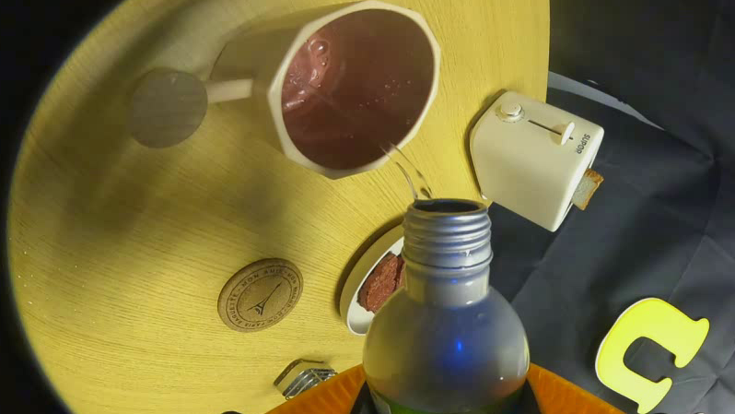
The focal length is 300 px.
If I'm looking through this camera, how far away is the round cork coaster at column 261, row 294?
10.2 in.
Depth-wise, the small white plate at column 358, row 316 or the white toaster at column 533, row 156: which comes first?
The white toaster.
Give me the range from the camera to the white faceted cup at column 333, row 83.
6.9 in.
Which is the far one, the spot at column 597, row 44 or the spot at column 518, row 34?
The spot at column 597, row 44.
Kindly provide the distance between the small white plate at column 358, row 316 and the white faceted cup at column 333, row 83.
12.7 in.
